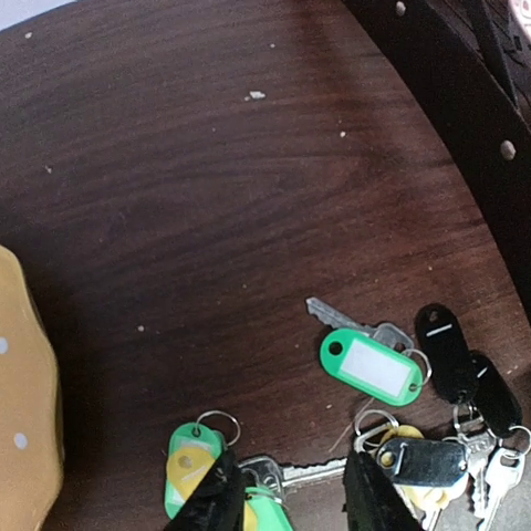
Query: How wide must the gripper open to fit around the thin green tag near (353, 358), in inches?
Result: 0.8 in
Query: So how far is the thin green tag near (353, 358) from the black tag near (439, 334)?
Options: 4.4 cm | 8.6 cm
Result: 4.4 cm
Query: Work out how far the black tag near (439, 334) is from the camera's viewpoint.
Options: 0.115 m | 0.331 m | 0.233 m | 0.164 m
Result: 0.164 m
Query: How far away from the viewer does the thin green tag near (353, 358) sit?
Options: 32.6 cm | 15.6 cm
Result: 15.6 cm
